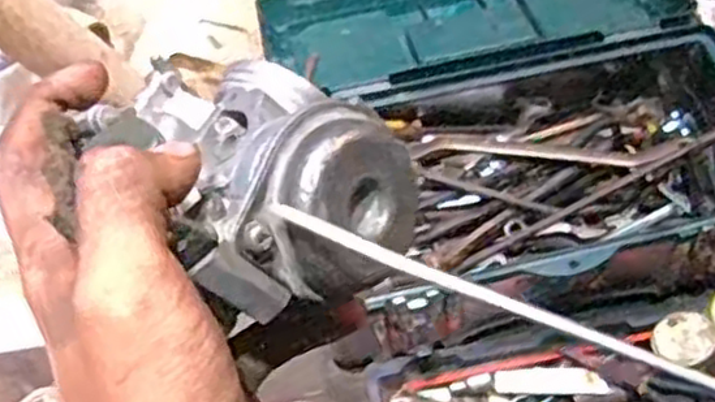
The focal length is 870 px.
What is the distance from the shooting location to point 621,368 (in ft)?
2.58

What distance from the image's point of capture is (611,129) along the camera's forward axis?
0.89 metres

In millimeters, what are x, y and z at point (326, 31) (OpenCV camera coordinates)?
(-32, -187, 997)

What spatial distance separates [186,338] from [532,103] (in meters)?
0.74

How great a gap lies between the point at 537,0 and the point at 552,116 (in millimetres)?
183

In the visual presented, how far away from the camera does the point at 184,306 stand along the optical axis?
0.21 meters

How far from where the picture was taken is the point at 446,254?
851 mm

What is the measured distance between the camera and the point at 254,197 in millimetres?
240

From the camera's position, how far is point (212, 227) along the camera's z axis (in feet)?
0.78

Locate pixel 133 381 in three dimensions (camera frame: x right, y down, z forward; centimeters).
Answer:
(-5.1, 4.2, 20.4)

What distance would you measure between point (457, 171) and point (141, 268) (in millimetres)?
703

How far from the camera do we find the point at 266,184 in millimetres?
241

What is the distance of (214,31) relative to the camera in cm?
108.8

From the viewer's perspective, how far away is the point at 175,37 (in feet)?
3.61

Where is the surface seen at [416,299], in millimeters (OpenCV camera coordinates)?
(50, 83, 723)
